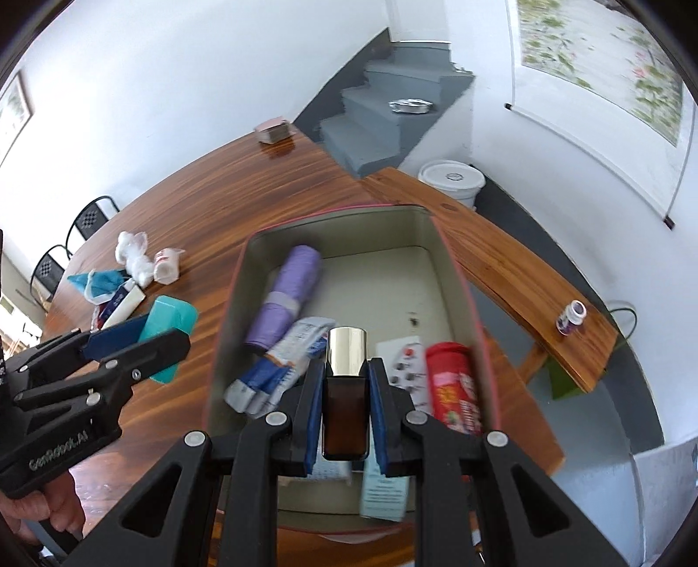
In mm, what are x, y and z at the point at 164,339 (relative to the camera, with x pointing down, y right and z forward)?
(27, -93, 110)

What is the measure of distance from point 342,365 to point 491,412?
0.294ft

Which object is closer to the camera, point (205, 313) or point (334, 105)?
point (205, 313)

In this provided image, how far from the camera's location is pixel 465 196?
107.5 cm

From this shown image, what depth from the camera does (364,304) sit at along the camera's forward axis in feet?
0.792

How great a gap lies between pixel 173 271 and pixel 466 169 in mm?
1262

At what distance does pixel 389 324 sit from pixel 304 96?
6.403 ft

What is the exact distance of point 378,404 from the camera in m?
0.086

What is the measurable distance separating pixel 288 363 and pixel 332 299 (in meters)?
0.086

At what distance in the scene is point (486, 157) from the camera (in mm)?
1121

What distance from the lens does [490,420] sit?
0.395 feet

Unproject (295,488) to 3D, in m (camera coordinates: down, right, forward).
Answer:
(0.147, -0.038, 0.151)

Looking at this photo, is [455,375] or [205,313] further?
[205,313]

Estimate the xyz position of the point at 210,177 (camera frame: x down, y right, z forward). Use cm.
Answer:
(-25.6, -32.7, 54.6)

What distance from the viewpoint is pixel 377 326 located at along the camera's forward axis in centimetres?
22.5

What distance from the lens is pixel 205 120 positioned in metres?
1.447

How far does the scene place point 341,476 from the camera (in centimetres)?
14.0

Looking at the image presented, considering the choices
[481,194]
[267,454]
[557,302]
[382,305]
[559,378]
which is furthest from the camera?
[481,194]

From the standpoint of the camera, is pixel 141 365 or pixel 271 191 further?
pixel 271 191

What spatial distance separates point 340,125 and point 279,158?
1.351 metres

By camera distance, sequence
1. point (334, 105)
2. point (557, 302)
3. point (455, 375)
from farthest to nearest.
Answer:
point (334, 105)
point (557, 302)
point (455, 375)

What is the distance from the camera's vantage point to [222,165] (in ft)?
1.887

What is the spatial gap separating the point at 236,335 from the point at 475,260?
61.8cm
